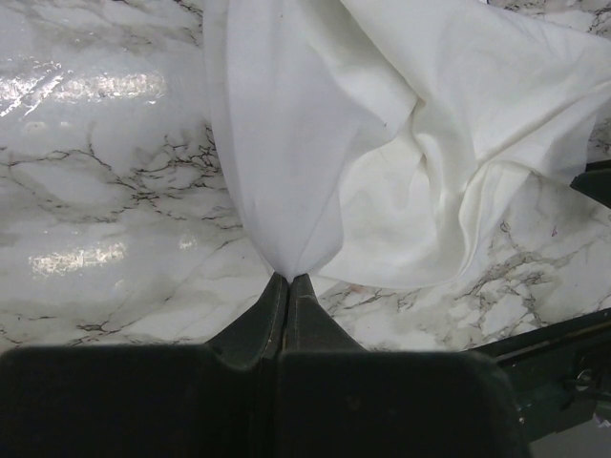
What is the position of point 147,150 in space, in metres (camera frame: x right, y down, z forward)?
(-0.095, -0.049, 0.221)

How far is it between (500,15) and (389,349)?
267 mm

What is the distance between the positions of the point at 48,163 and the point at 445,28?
244 millimetres

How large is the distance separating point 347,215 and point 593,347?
1.283 ft

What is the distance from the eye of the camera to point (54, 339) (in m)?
0.231

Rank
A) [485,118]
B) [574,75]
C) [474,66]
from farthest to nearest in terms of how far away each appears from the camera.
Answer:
[574,75], [485,118], [474,66]

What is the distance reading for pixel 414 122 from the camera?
0.249 metres

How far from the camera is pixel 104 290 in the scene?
233mm

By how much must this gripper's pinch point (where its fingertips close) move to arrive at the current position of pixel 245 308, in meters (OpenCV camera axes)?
(-0.039, 0.036, 0.121)

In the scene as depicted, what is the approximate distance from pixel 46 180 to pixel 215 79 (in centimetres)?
11.1

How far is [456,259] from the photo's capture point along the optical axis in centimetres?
29.2

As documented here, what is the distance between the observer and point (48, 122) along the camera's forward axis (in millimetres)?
200

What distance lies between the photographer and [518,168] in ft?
0.978

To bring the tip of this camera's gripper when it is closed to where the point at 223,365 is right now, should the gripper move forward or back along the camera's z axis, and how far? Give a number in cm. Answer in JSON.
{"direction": "back", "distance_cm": 10.9}

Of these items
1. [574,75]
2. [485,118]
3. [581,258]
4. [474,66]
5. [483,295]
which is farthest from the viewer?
[581,258]

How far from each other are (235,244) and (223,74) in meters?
0.107

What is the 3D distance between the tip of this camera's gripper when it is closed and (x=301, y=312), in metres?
0.050

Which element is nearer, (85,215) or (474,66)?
(85,215)

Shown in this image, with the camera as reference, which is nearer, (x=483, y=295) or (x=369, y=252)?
(x=369, y=252)

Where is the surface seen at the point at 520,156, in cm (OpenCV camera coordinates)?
(16.6, -6.1, 28.9)

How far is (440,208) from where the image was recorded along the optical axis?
28.5cm

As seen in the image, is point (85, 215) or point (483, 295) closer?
point (85, 215)

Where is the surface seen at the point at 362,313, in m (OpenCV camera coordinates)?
(0.045, 0.066, 0.309)

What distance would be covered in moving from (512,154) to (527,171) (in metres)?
0.028

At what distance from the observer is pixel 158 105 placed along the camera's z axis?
0.217 metres

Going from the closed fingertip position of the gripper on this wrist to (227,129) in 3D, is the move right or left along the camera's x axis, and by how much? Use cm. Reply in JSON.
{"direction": "left", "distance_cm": 4.1}

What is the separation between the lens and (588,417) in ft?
1.583
